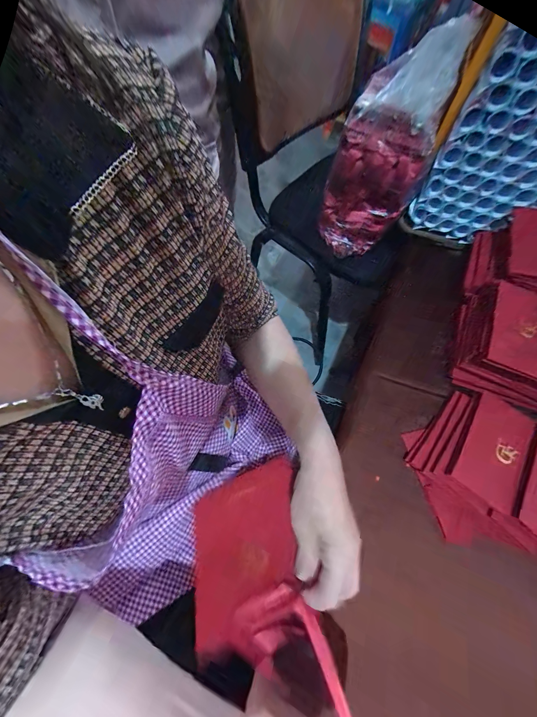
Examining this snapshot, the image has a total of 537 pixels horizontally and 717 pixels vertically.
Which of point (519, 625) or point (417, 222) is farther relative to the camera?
point (417, 222)

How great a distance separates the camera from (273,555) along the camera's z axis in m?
0.265

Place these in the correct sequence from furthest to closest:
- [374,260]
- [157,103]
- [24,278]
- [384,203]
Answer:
[374,260] > [384,203] > [157,103] > [24,278]

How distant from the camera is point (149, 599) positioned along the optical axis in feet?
1.068

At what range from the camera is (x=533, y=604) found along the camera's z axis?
25.9 cm

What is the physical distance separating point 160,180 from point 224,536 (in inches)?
14.05

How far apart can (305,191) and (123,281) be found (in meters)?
0.594

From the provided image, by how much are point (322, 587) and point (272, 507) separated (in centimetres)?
9.5

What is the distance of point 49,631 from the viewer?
0.737ft

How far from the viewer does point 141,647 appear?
0.776ft

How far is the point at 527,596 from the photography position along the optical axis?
263mm

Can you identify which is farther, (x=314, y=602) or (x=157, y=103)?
(x=314, y=602)

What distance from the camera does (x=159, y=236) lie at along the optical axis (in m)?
0.172

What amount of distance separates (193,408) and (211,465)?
14.4 cm

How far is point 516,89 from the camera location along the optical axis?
32.2 centimetres

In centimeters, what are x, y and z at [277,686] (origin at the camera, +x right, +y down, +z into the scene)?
(1.0, 34.4, 26.2)

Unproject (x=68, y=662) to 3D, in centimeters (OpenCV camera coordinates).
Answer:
(-17.4, 26.3, 21.6)

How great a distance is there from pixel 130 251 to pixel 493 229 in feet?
1.983

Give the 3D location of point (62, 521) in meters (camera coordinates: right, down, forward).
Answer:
(-0.172, 0.136, 0.209)

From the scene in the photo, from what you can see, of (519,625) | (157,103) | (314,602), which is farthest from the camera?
(519,625)

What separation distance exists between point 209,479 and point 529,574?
0.381m

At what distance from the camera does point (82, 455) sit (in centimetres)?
19.6

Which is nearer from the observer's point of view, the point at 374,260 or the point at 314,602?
the point at 314,602
